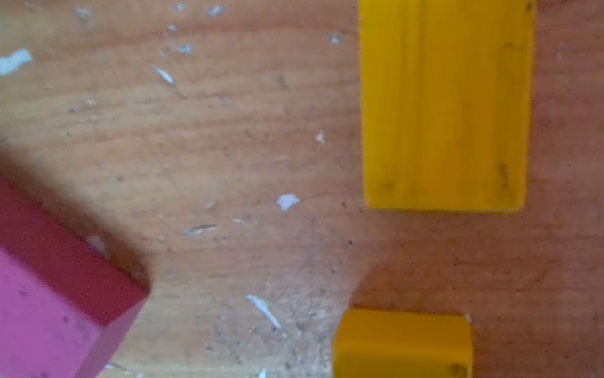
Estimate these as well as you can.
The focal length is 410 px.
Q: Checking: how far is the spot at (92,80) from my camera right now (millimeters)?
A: 106
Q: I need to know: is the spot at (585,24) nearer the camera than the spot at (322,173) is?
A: yep
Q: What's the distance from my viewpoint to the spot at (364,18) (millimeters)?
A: 68
